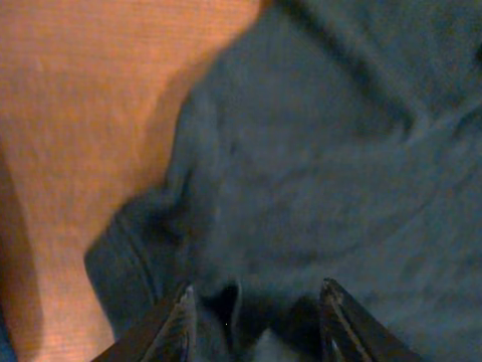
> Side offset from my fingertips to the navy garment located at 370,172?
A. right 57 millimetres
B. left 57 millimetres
A
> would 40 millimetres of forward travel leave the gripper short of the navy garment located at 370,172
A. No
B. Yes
B
